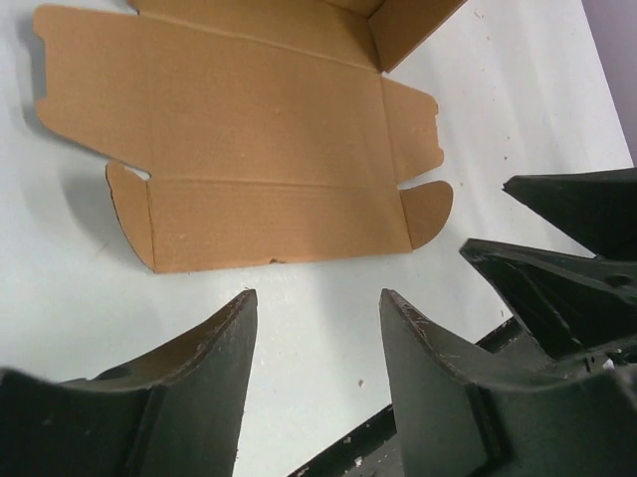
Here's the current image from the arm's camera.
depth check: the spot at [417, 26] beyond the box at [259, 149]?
Yes
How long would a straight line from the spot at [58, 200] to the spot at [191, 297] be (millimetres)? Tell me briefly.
Just about 73 mm.
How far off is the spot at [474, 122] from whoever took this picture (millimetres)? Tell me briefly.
356 mm from the camera.
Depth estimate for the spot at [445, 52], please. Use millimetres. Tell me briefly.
348 mm, roughly.
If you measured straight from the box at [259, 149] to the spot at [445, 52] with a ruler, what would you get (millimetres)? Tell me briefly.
roughly 230 mm
